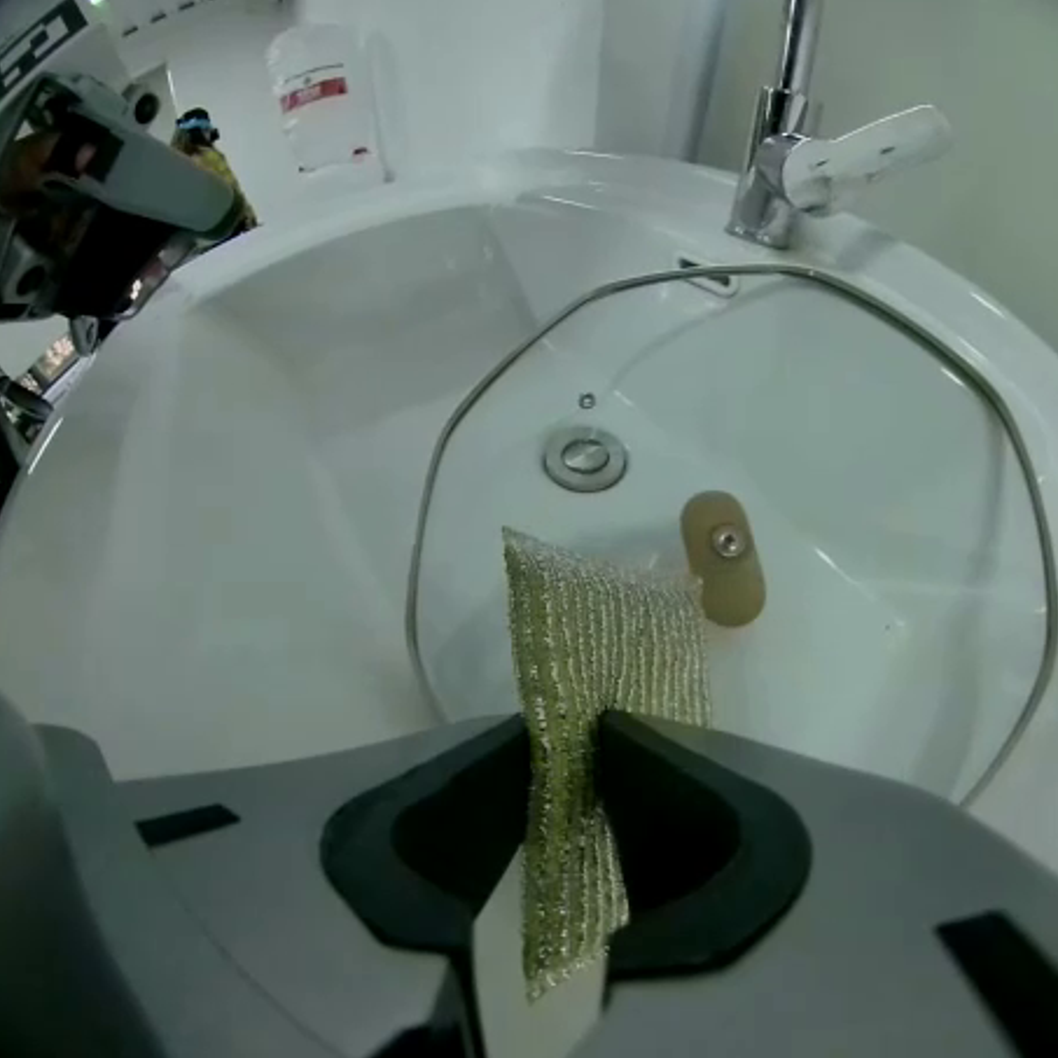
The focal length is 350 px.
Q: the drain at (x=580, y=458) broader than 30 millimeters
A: yes
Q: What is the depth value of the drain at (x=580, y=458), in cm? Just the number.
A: 26.2
